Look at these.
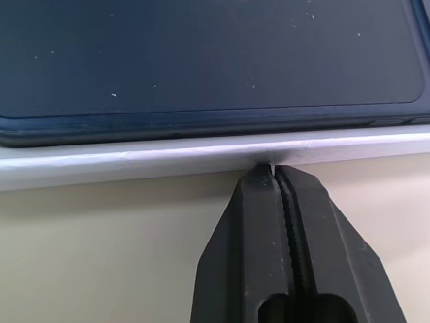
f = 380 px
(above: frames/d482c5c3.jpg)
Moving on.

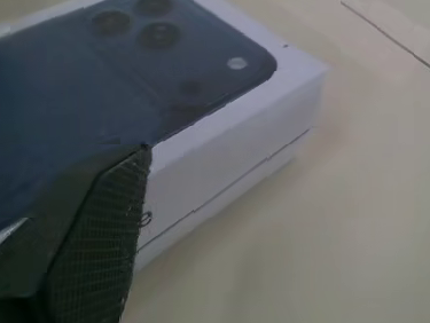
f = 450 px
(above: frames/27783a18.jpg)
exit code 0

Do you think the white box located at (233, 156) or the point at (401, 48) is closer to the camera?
Of the white box located at (233, 156) and the point at (401, 48), nearest the camera position is the white box located at (233, 156).
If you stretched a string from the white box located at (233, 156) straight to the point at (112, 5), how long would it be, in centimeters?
Taking depth into account, the white box located at (233, 156) and the point at (112, 5) are 7.5 centimeters apart.
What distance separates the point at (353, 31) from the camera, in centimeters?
Relative to the camera, the point at (353, 31) sits at a depth of 24.4 centimeters.
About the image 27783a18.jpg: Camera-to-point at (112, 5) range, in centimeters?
The estimated depth of the point at (112, 5) from the camera is 17.1 centimeters.
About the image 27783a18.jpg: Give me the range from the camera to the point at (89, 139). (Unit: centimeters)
The range from the camera to the point at (89, 139) is 13.2 centimeters.
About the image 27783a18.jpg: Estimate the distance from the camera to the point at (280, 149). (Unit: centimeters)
Looking through the camera, the point at (280, 149) is about 17.3 centimeters away.
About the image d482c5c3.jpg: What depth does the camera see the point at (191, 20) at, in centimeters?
From the lens, the point at (191, 20) is about 9.1 centimeters away.
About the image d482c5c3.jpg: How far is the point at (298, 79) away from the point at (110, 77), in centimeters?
The distance of the point at (298, 79) from the point at (110, 77) is about 4.4 centimeters.
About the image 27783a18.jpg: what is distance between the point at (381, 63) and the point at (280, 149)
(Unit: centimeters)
Taking depth into account, the point at (381, 63) and the point at (280, 149) are 10.0 centimeters apart.
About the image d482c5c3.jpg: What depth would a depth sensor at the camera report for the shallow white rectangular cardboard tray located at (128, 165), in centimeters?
The shallow white rectangular cardboard tray located at (128, 165) is at a depth of 8.6 centimeters.
